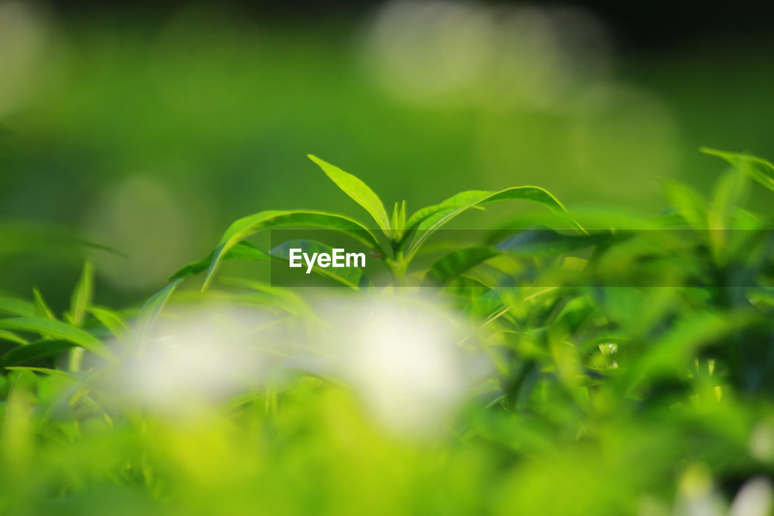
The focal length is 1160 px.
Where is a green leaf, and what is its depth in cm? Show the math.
Pixel: (467, 203)
Opposite edges: (406, 226), (550, 193)
Size in pixels = sqrt((550 - 406)^2 + (226 - 193)^2) = 148 px
Physical size ≈ 5.5 cm
Depth = focal length * physical size / size in pixels = 1160 * 5.5 / 148 = 43.1 cm
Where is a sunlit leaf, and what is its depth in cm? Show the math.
Pixel: (356, 192)
Opposite edges: (307, 154), (389, 222)
Size in pixels = sqrt((389 - 307)^2 + (222 - 154)^2) = 107 px
Physical size ≈ 4.0 cm
Depth = focal length * physical size / size in pixels = 1160 * 4.0 / 107 = 43.4 cm
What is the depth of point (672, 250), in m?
0.407
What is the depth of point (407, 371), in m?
0.363
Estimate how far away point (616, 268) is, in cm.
40.2
